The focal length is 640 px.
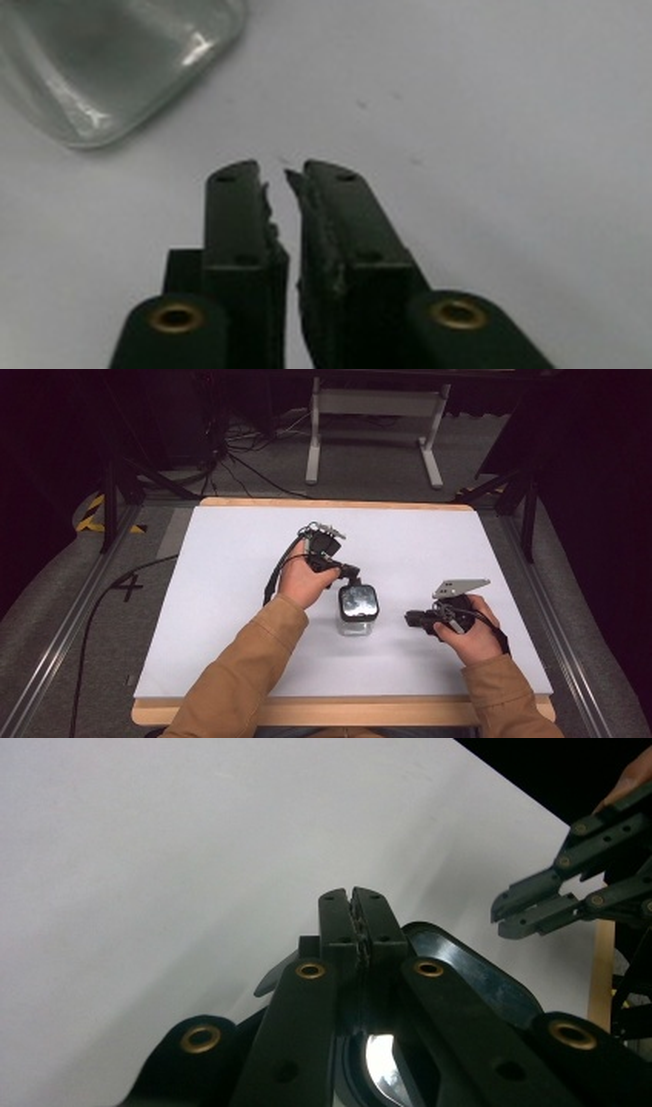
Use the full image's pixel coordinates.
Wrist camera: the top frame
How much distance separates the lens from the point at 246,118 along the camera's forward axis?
0.579ft

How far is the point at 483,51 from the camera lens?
18.7 cm

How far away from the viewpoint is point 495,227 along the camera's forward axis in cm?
16.4

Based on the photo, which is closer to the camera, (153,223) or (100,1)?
(153,223)

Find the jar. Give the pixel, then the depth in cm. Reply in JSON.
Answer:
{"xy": [112, 24], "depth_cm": 18.9}

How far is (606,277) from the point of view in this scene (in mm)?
160

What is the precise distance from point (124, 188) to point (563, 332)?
112 mm

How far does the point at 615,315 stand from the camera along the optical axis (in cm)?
15.6

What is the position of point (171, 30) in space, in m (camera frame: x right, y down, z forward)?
(-0.047, -0.047, 0.189)

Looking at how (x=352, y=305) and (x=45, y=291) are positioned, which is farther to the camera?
(x=45, y=291)

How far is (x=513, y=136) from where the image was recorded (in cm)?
17.5

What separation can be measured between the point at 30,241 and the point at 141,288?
0.111ft

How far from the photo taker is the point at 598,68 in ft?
0.608

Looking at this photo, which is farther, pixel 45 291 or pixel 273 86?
pixel 273 86

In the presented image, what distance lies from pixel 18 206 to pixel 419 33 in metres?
0.124

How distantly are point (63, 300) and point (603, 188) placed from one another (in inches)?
5.42

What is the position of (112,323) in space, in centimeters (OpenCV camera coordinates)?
(-5.2, 3.4, 15.0)

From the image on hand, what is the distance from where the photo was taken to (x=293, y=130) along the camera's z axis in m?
0.175
